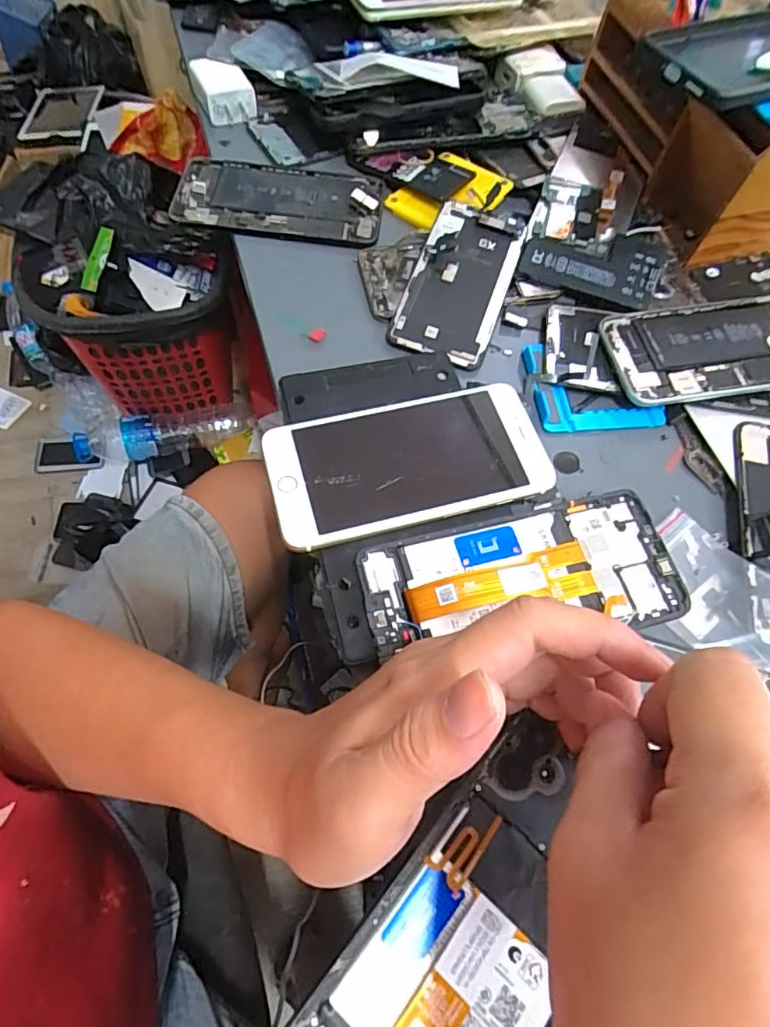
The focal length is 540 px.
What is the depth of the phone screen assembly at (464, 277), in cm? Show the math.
Opposite edges: (483, 214), (433, 353)
Actual size across the line of sight ≈ 10.4 cm
Apparent size = √((483 − 433)² + (353 − 214)²) = 148 px
Distance from the camera = focal length × actual size ÷ apparent size = 540 × 10.4 ÷ 148 = 37.9 cm
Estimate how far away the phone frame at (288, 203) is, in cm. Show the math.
Opposite edges: (175, 191), (382, 214)
Actual size across the line of sight ≈ 16.1 cm
Apparent size = √((382 − 175)² + (214 − 191)²) = 208 px
Distance from the camera = focal length × actual size ÷ apparent size = 540 × 16.1 ÷ 208 = 41.8 cm
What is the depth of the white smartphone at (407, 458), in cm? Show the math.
Opposite edges: (271, 496), (537, 432)
Actual size across the line of sight ≈ 15.4 cm
Apparent size = √((537 − 271)² + (496 − 432)²) = 274 px
Distance from the camera = focal length × actual size ÷ apparent size = 540 × 15.4 ÷ 274 = 30.4 cm
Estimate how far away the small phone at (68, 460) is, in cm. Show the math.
Opposite edges: (34, 464), (98, 459)
Actual size across the line of sight ≈ 13.3 cm
Apparent size = √((98 − 34)² + (464 − 459)²) = 64 px
Distance from the camera = focal length × actual size ÷ apparent size = 540 × 13.3 ÷ 64 = 112.2 cm
